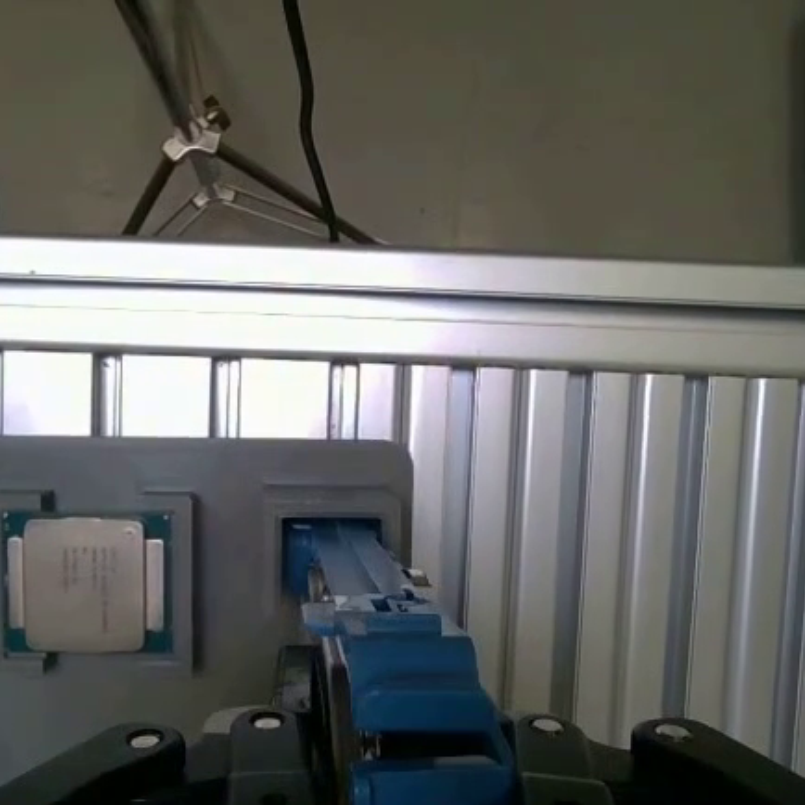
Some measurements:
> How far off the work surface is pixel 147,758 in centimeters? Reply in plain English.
Pixel 147,758 is 14.6 cm above the work surface.
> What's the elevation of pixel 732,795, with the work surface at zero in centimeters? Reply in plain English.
Measured up from the work surface, pixel 732,795 is at 15.2 cm.
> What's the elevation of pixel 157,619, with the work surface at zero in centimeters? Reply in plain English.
Measured up from the work surface, pixel 157,619 is at 1.8 cm.
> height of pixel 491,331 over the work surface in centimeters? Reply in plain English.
Measured up from the work surface, pixel 491,331 is at 0.0 cm.
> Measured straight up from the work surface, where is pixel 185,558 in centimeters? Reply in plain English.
Relative to the work surface, the height of pixel 185,558 is 2.0 cm.
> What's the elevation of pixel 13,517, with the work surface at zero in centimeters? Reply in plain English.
Relative to the work surface, the height of pixel 13,517 is 1.6 cm.
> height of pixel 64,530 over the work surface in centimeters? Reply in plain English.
Measured up from the work surface, pixel 64,530 is at 2.1 cm.
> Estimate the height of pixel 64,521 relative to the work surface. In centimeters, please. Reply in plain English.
Relative to the work surface, the height of pixel 64,521 is 2.0 cm.
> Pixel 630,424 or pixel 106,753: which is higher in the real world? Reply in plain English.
The one that's higher is pixel 106,753.
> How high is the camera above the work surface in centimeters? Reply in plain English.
The camera is 25.1 cm above the work surface.
